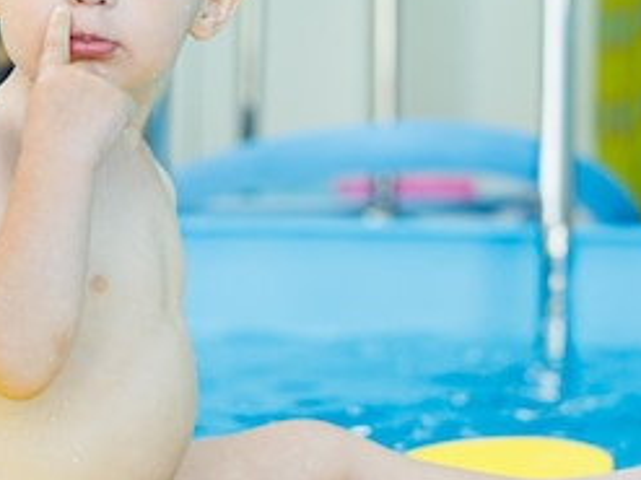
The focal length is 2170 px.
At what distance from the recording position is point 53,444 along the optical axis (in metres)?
1.25

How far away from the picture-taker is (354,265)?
2.93 m

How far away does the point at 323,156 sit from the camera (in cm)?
310

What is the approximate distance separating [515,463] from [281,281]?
3.83 feet

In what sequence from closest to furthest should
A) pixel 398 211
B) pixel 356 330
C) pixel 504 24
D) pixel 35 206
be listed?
pixel 35 206
pixel 356 330
pixel 398 211
pixel 504 24

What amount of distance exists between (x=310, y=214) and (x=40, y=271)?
8.28 ft

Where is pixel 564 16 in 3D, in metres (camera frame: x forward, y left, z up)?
(2.66, -0.30, 0.27)

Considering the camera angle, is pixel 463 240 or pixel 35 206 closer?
pixel 35 206

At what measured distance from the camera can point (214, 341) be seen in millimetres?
2735

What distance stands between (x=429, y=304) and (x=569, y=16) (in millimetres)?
466

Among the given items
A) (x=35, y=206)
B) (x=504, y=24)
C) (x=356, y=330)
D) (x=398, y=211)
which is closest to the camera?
(x=35, y=206)

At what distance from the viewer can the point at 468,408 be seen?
2150mm

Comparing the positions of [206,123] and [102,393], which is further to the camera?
[206,123]

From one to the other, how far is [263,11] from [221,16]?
2.50 metres

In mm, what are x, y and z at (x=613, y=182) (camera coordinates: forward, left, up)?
(3227, -434, 85)

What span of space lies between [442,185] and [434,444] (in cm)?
260

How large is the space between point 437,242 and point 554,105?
0.33 m

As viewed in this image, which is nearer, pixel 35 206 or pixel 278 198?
pixel 35 206

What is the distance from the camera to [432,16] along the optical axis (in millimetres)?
5722

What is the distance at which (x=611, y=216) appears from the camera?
3228mm

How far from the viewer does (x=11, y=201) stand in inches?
46.8

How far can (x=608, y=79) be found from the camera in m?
5.53

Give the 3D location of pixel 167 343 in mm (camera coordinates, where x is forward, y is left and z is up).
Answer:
(1299, 92, -62)
